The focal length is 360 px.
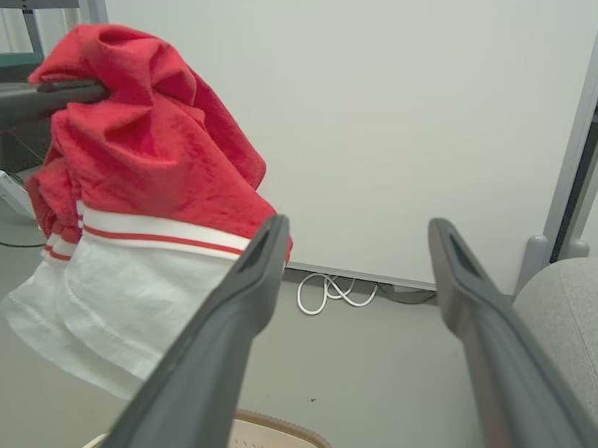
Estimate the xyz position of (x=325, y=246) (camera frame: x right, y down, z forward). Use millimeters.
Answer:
(64, 54, 876)

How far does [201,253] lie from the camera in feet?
0.62

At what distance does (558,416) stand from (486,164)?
69.9cm

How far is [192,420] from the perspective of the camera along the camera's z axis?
61 millimetres

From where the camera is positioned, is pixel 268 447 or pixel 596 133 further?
pixel 596 133

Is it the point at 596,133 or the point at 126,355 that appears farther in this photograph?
the point at 596,133

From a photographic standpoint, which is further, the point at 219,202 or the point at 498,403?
the point at 219,202

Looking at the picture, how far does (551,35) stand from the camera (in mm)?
516

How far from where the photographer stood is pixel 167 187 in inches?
7.28

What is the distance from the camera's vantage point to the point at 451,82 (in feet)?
2.00

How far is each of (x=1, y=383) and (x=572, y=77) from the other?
1202 millimetres

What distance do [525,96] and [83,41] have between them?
2.145ft

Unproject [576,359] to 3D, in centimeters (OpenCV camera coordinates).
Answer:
(26.3, 13.2, 30.0)

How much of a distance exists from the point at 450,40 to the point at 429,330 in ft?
2.02

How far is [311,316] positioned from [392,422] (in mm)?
313

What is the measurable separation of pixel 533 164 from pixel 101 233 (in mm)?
701

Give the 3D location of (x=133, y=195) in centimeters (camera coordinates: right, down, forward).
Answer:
(-8.0, -1.4, 18.7)

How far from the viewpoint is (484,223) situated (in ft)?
2.31

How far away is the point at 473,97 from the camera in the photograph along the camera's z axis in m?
0.61

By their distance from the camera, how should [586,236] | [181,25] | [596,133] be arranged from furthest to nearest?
[181,25], [586,236], [596,133]

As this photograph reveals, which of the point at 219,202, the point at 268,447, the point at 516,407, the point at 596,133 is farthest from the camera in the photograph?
the point at 596,133

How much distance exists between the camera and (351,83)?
678 millimetres

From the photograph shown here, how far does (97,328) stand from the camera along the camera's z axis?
19.4 centimetres
